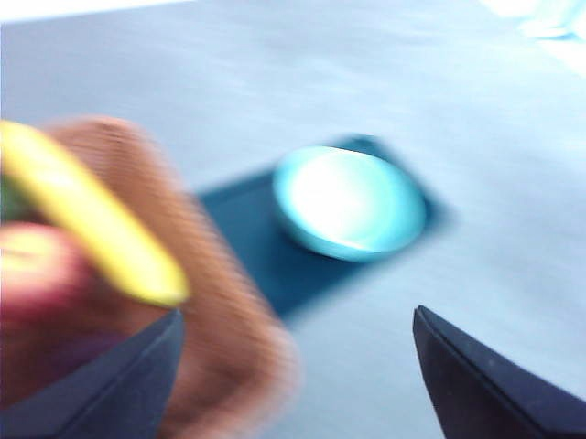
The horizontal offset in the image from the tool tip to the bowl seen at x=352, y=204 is 5.3 cm to the right.
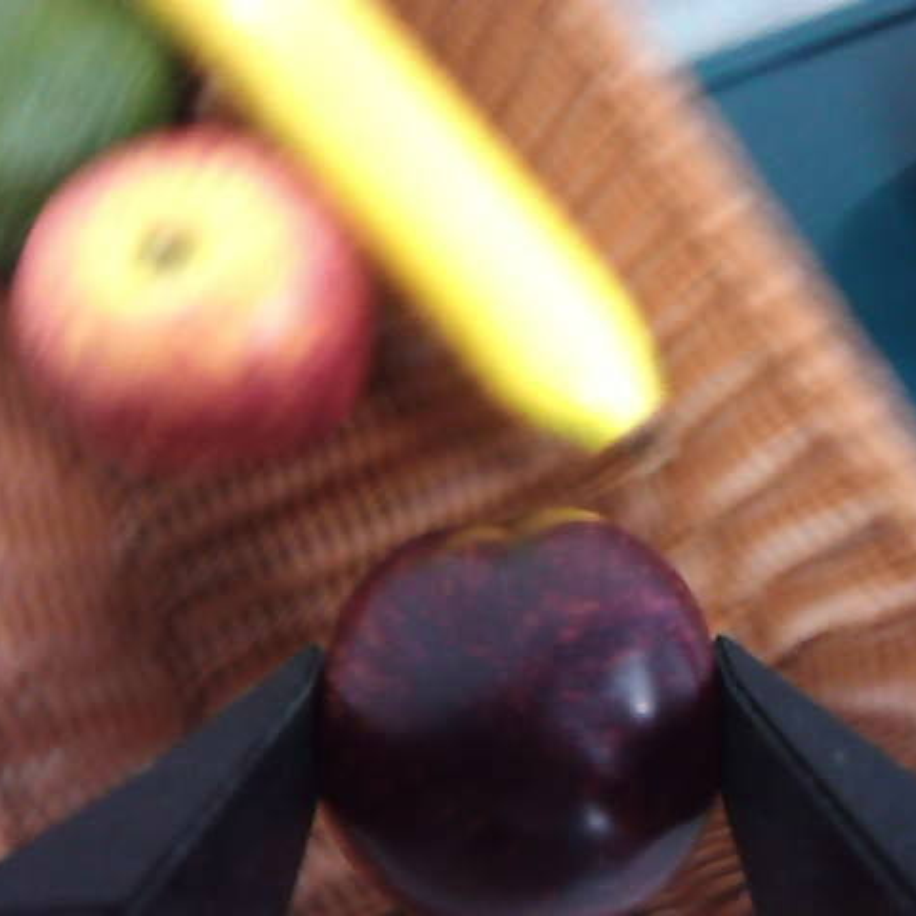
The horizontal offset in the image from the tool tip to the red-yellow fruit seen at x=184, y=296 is 6.4 cm to the left.
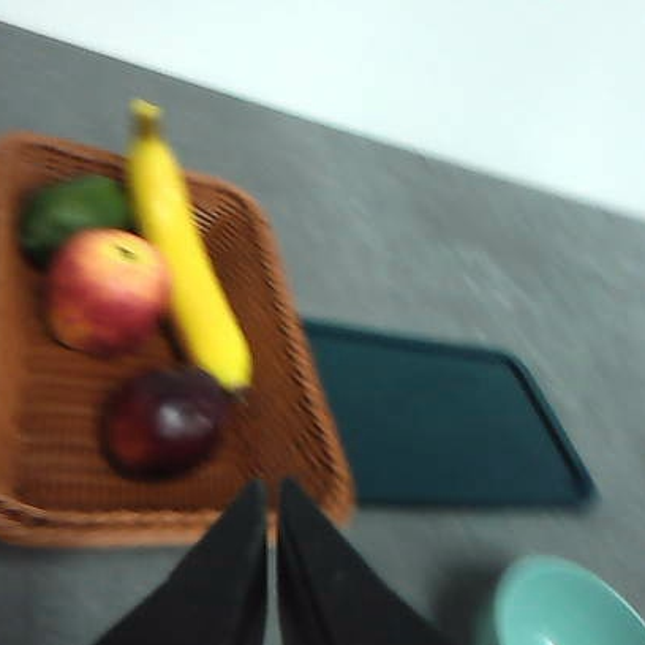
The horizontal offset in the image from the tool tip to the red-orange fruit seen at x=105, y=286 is 9.2 cm to the left.
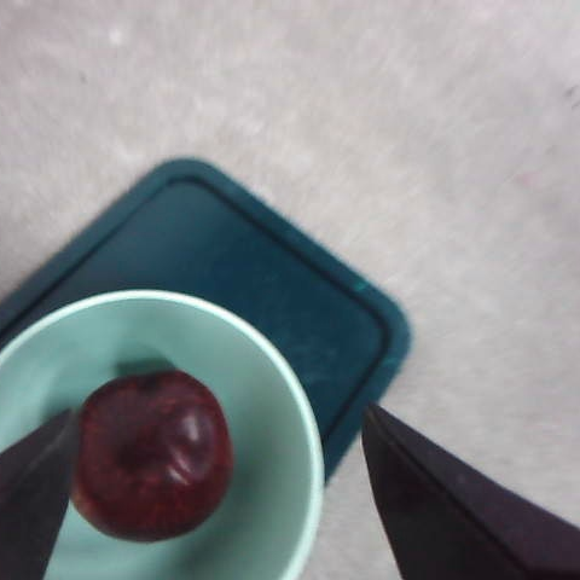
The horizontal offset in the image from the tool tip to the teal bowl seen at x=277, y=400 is 2.0 cm to the right.
